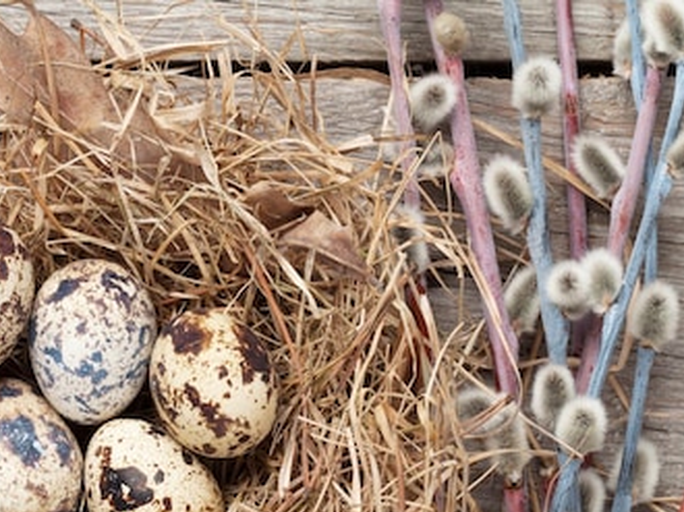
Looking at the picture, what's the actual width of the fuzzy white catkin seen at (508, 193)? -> 0.9 centimeters
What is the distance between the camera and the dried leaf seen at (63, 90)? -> 41.6 centimeters
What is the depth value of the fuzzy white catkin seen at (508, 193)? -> 42.7 centimeters
